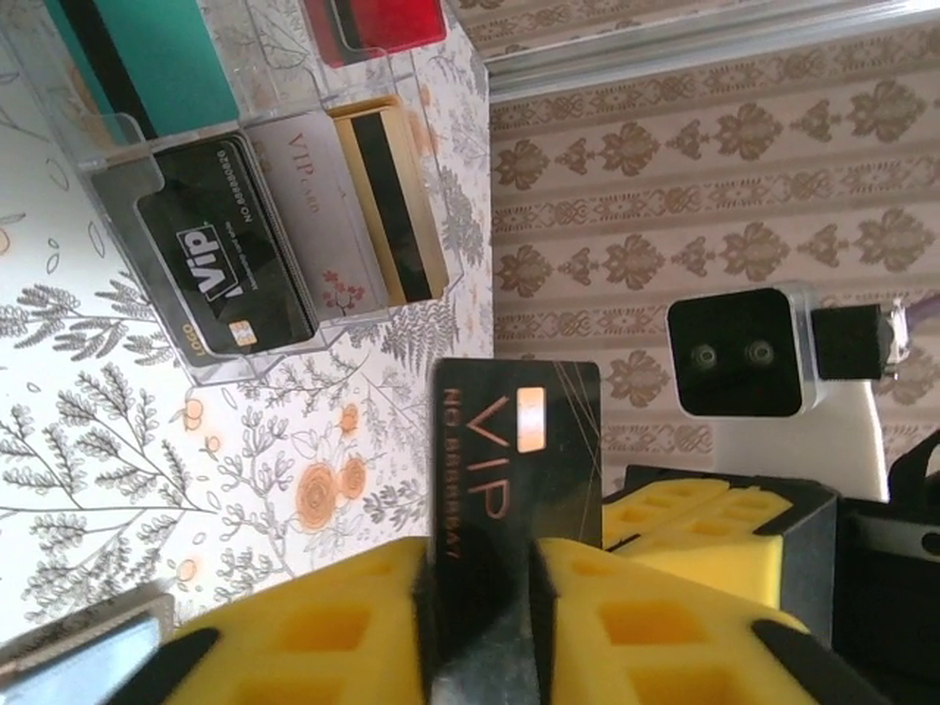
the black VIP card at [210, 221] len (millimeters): 86
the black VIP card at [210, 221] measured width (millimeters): 47
